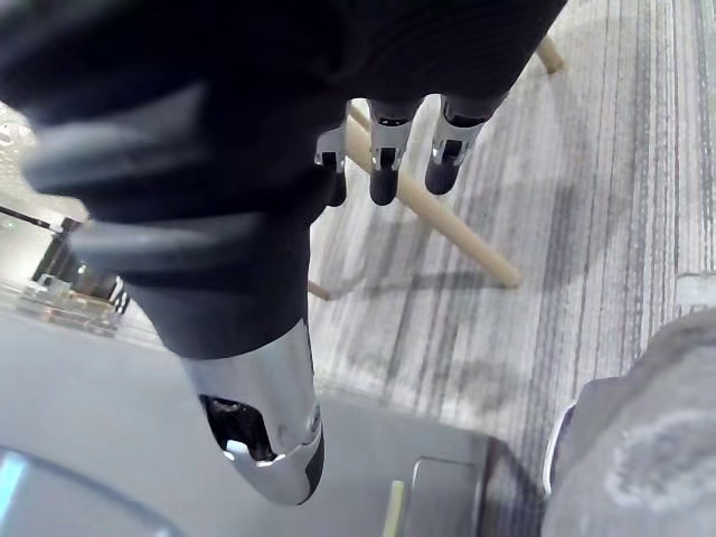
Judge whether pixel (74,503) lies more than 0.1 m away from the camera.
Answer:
Yep.
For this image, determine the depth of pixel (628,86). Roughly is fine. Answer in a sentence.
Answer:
I'd estimate 0.40 m.
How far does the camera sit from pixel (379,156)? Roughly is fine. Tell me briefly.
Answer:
Looks like 0.16 m.
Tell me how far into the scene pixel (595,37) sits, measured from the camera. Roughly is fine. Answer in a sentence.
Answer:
The camera is 0.46 m from pixel (595,37).
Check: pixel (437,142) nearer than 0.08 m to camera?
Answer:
Nope.
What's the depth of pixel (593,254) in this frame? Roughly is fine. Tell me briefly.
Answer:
About 0.36 m from the camera.
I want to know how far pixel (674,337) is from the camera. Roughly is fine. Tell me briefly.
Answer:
0.13 m.
